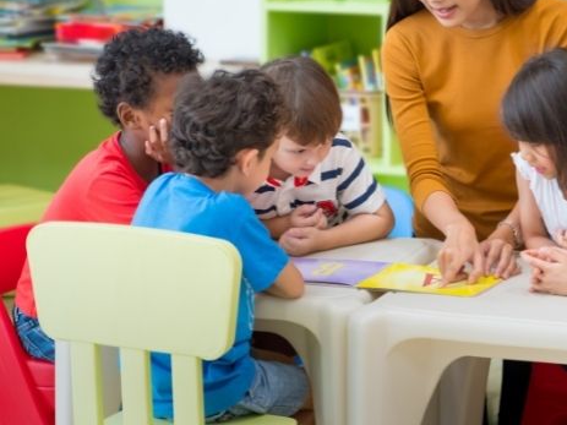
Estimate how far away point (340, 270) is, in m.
3.495
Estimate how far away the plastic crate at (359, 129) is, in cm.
603.6
